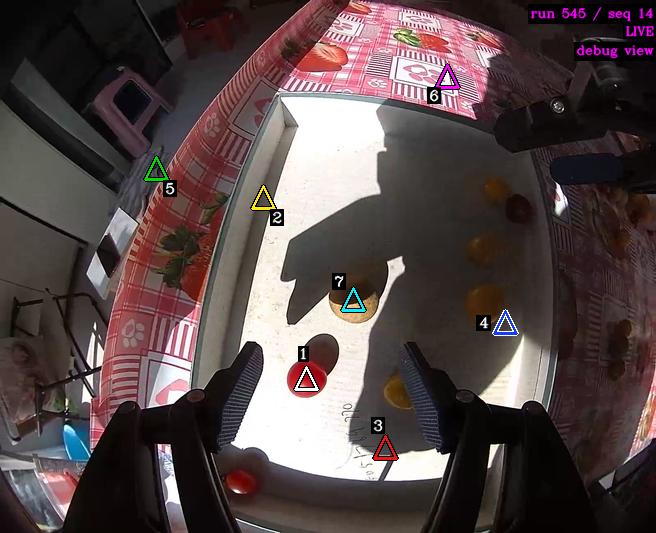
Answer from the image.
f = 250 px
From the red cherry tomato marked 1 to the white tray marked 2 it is 0.122 metres.
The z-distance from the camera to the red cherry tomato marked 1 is 0.125 metres.
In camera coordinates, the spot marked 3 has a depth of 0.129 metres.
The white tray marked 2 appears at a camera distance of 0.168 metres.
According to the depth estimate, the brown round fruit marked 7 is 0.129 metres from the camera.
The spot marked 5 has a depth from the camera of 0.875 metres.
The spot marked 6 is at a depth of 0.199 metres.
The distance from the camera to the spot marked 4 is 0.140 metres.
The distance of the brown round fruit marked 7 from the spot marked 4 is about 0.109 metres.
